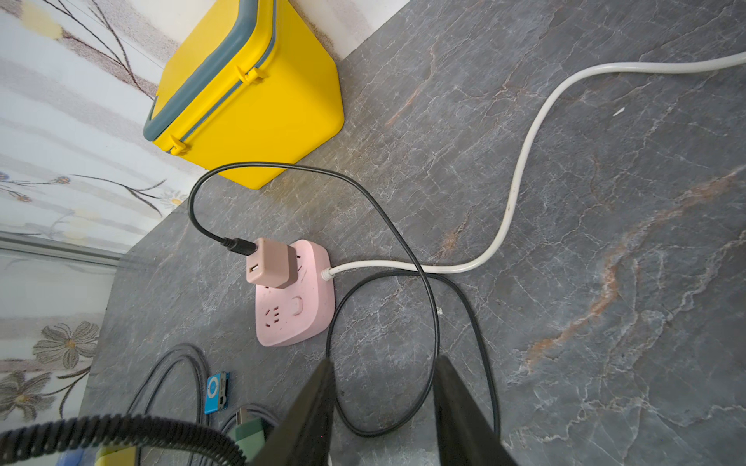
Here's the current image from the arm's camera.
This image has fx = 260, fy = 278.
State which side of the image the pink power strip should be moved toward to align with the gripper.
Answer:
right
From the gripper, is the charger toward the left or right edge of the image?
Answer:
left
